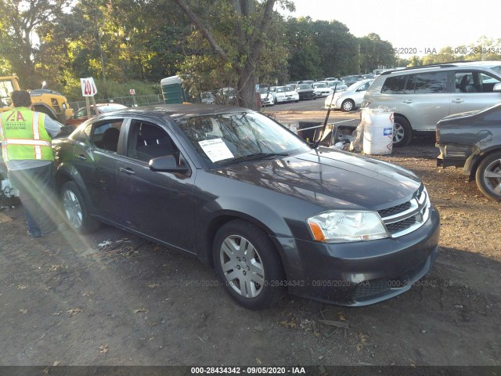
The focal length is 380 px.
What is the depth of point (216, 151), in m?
3.502
